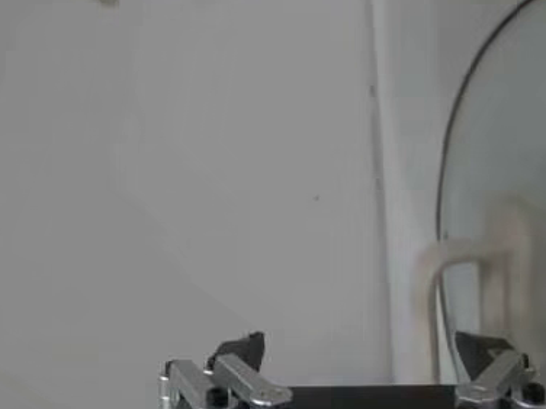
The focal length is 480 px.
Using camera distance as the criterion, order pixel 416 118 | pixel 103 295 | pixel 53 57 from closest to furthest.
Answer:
pixel 416 118 → pixel 53 57 → pixel 103 295

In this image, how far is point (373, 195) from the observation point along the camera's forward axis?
1.693 ft

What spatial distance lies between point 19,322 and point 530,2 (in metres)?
0.534

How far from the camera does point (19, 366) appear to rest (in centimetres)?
53.0

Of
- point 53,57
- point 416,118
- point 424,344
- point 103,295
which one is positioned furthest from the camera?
point 103,295

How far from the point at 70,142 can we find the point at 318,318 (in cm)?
31.3

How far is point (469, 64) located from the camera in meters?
0.282

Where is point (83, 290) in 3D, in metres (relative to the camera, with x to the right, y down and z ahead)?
(-0.194, 0.090, 0.518)

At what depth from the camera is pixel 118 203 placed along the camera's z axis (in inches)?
19.87

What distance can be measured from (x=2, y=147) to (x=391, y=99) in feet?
1.217

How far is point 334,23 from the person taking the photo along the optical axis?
0.484 m

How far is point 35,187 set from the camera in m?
0.497

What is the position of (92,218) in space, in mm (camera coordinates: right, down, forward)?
(-179, 15, 506)

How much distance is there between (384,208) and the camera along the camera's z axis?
51.1cm

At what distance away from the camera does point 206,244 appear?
1.696ft

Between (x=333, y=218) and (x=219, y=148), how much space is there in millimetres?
139

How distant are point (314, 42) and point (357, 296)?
0.907 ft

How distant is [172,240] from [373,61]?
0.278 meters

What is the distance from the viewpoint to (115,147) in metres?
0.495

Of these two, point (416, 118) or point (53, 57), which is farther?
point (53, 57)

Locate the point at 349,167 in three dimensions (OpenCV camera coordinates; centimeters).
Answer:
(8.3, -3.9, 51.0)

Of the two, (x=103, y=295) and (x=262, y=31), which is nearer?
(x=262, y=31)
